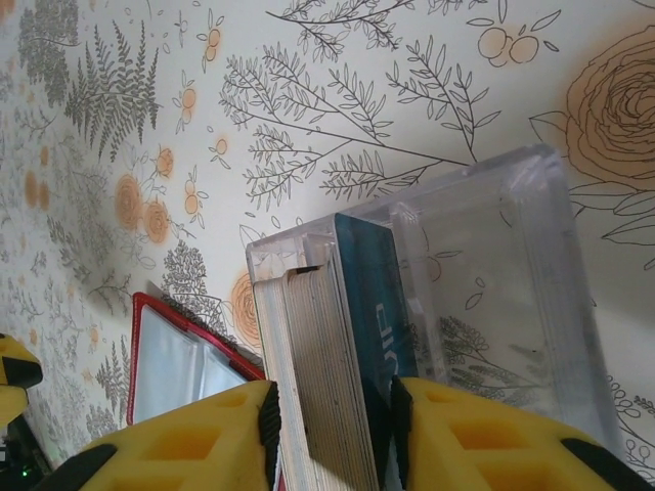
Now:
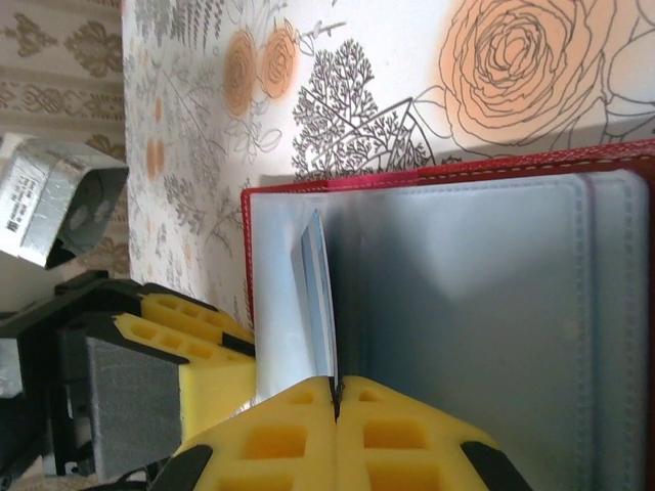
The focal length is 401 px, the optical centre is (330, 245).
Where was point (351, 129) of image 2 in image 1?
[194, 293]
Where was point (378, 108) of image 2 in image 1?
[207, 293]
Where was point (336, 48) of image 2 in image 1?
[190, 246]
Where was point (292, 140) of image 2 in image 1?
[162, 274]
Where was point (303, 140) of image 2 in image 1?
[168, 279]
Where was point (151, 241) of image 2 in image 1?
[26, 257]
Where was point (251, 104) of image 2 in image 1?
[136, 230]
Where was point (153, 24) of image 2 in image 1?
[43, 79]
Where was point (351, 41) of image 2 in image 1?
[198, 250]
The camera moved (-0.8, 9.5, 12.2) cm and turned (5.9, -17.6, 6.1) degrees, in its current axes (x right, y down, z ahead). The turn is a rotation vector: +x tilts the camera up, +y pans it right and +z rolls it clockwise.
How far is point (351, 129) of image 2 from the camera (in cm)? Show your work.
In image 1: (194, 293)
Lens distortion: small
Without the rotation = (194, 293) rotated by (-5.9, 17.6, -6.1) degrees = (328, 340)
Shift in y = 340 - 129 = 211 px
Pixels from centre = 340 - 245 = 95 px
Depth = (focal length · move down - pixels from centre · move ahead) / shift = (401 · 9.5 - 95 · 12.2) / 211 = (3809.5 - 1159) / 211 = 2650.5 / 211 = 12.6 cm
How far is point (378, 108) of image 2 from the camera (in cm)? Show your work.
In image 1: (207, 293)
Lens distortion: small
Without the rotation = (207, 293) rotated by (-5.9, 17.6, -6.1) degrees = (340, 339)
Shift in y = 339 - 108 = 231 px
Pixels from centre = 339 - 245 = 94 px
Depth = (focal length · move down - pixels from centre · move ahead) / shift = (401 · 9.5 - 94 · 12.2) / 231 = (3809.5 - 1146.8) / 231 = 2662.7 / 231 = 11.5 cm
